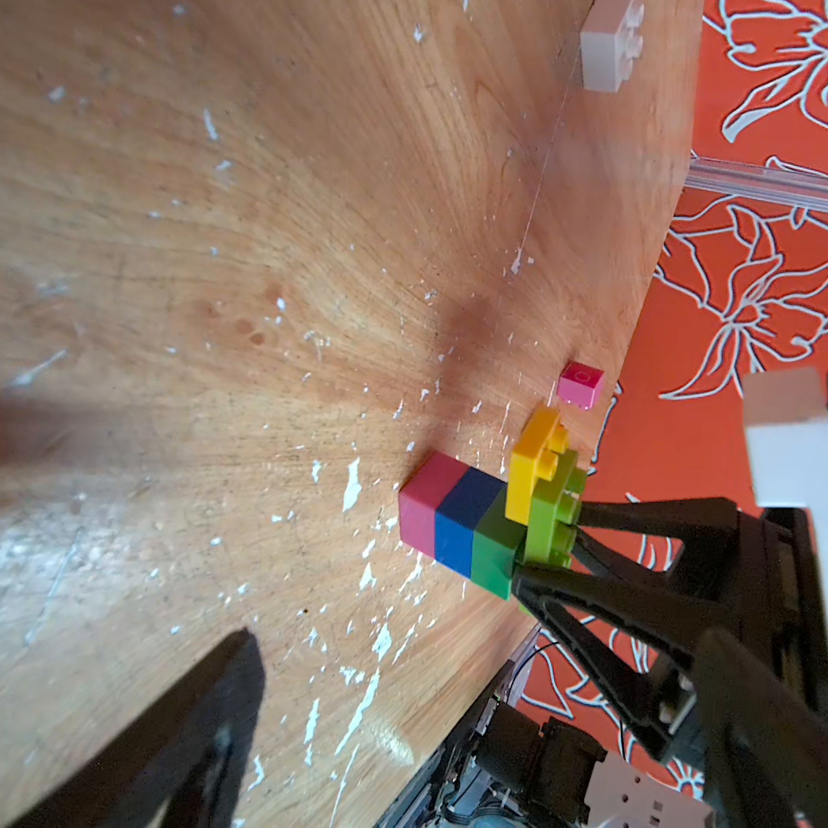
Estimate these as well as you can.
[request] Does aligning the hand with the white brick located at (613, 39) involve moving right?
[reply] Yes.
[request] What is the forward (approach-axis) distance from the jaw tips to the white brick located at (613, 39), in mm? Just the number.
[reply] 224
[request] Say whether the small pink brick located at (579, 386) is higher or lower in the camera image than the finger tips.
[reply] Higher.
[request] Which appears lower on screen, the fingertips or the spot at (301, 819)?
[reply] The spot at (301, 819).
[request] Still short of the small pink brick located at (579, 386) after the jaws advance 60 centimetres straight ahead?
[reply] No.
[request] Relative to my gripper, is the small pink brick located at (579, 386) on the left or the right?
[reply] right
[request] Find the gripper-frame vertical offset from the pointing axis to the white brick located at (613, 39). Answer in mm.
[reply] 119 up
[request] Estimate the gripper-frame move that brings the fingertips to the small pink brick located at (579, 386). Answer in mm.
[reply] 88 right / 104 down / 304 forward
